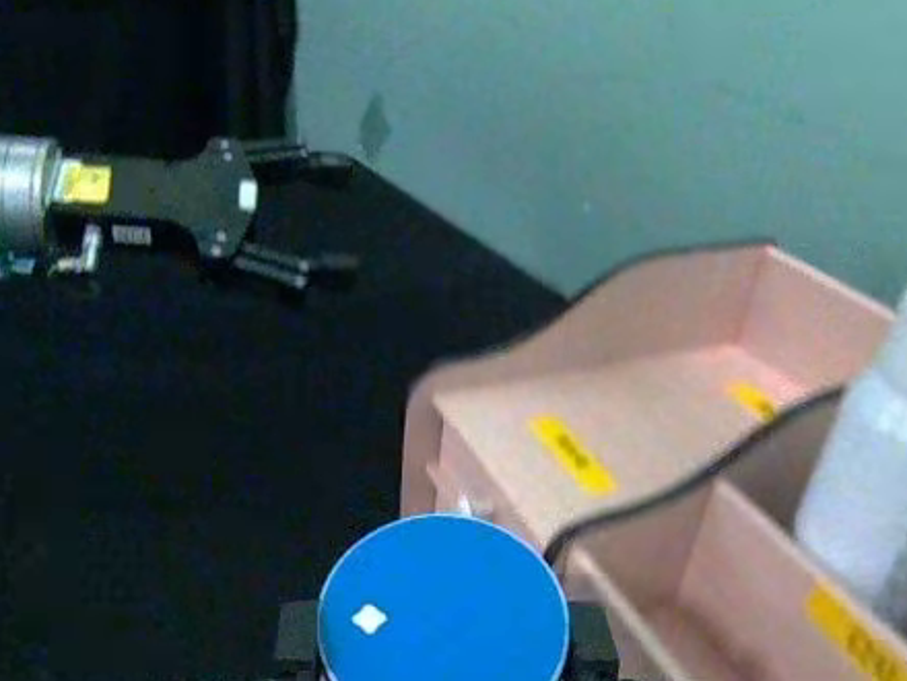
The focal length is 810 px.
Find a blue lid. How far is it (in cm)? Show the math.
Location: (444, 618)
Edge pixels: (320, 626), (567, 626)
Size in the image = 567 − 320 = 247 px
Actual size ≈ 4.5 cm
Distance from the camera = focal length × actual size / size in the image = 810 × 4.5 / 247 = 14.8 cm
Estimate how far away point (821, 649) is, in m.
0.25
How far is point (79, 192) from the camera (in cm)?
39.2
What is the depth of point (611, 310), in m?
0.37
